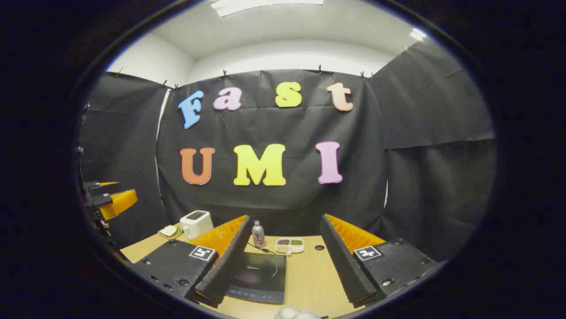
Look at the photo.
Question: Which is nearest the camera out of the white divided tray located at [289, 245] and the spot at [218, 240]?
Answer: spot at [218, 240]

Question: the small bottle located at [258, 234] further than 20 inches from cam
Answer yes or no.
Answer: Yes

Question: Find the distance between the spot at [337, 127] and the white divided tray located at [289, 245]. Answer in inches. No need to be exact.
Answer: 35

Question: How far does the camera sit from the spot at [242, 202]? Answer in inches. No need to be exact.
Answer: 36

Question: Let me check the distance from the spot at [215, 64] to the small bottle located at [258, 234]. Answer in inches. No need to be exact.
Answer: 72

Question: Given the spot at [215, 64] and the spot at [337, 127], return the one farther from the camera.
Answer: spot at [215, 64]

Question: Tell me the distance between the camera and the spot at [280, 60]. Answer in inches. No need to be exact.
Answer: 40

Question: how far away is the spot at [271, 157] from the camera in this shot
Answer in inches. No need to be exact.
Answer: 36

